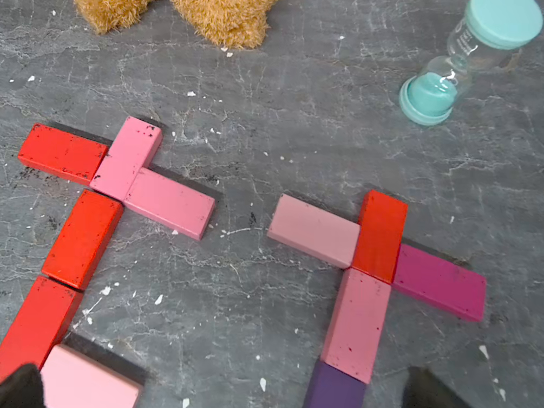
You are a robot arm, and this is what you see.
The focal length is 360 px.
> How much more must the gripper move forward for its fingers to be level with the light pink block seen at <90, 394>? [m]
0.077 m.
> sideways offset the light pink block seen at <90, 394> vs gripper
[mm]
Left 83 mm.
